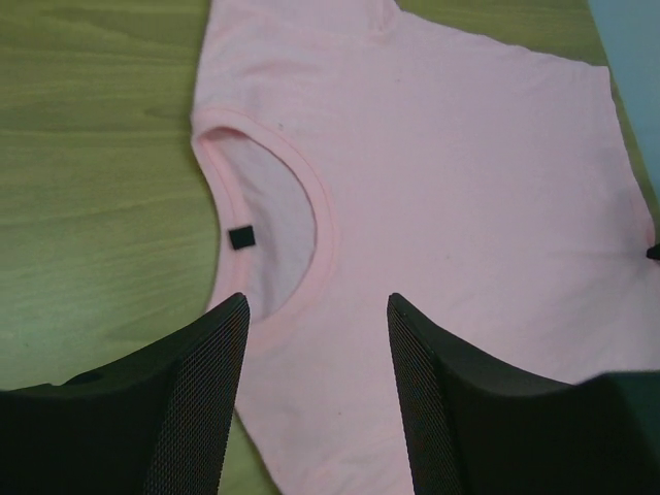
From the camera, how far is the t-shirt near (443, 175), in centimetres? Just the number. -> 41.0
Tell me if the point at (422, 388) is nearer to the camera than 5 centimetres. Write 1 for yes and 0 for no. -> 0
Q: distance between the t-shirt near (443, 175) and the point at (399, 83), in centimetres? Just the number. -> 10.5
